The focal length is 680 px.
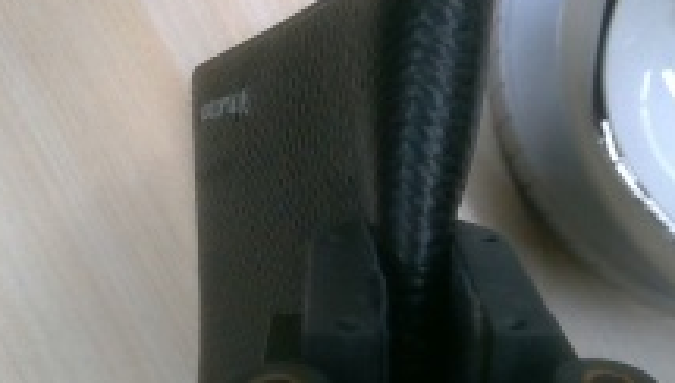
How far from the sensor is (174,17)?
0.221m

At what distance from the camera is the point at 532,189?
0.675ft

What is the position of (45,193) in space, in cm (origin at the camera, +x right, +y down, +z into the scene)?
(-9.2, 0.1, 21.5)

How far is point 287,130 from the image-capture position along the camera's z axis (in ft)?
0.472

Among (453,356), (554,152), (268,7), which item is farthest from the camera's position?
(268,7)

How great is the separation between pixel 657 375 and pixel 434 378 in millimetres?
144

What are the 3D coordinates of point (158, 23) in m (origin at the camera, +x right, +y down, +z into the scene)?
(-0.057, -0.053, 0.221)

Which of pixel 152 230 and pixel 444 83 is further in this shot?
pixel 152 230

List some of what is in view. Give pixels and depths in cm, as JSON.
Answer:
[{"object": "wallet", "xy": [306, 183], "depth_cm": 13.2}]

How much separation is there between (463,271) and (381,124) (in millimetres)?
23

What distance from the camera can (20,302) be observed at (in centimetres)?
21.1

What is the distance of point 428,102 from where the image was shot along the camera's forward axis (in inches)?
3.55

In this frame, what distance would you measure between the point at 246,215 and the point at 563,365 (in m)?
0.105

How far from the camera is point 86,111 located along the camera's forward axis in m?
0.218

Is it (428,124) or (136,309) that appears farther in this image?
(136,309)

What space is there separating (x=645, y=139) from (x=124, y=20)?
0.166 meters

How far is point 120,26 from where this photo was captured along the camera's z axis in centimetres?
22.1

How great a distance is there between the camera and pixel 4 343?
8.24 inches
